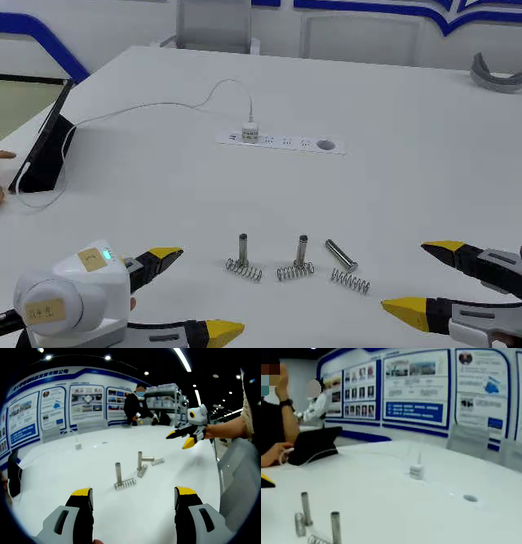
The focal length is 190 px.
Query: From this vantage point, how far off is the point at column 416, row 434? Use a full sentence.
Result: The point at column 416, row 434 appears at a camera distance of 104.5 inches.
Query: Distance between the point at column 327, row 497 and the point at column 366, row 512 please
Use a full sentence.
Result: distance from the point at column 327, row 497 to the point at column 366, row 512 is roughly 4.1 inches
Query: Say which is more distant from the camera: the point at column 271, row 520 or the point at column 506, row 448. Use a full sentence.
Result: Out of the point at column 271, row 520 and the point at column 506, row 448, the one further from the camera is the point at column 506, row 448.
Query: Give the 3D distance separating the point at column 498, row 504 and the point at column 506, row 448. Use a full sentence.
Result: The estimated distance from the point at column 506, row 448 to the point at column 498, row 504 is 24.2 inches.
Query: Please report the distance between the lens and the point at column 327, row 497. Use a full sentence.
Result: The camera's distance to the point at column 327, row 497 comes out to 14.7 inches.
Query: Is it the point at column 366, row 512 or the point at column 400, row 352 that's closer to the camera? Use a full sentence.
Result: In the depth comparison of the point at column 366, row 512 and the point at column 400, row 352, the closer one is the point at column 366, row 512.
